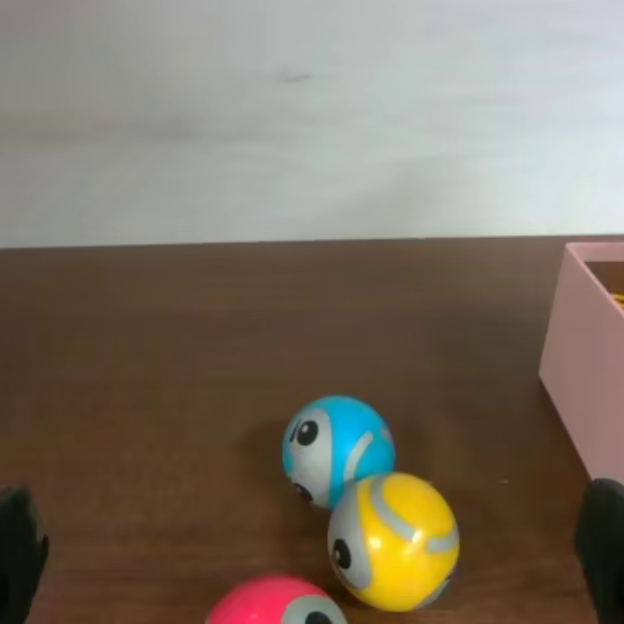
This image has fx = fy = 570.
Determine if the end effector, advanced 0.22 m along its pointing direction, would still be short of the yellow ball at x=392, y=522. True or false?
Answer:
False.
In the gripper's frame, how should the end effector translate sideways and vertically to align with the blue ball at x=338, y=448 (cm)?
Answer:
1.2 cm to the right / 10.9 cm down.
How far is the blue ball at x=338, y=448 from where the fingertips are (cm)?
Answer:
18.4 cm.
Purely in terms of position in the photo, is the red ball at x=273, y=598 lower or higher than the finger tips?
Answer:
Lower.
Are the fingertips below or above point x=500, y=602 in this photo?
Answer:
Above.
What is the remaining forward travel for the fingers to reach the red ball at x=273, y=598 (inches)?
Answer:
2.6 in.
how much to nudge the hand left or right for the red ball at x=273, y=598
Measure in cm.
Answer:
1.5 cm to the left.
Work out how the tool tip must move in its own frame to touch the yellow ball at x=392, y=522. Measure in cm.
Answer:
3.2 cm to the right / 10.8 cm down / 10.1 cm forward.
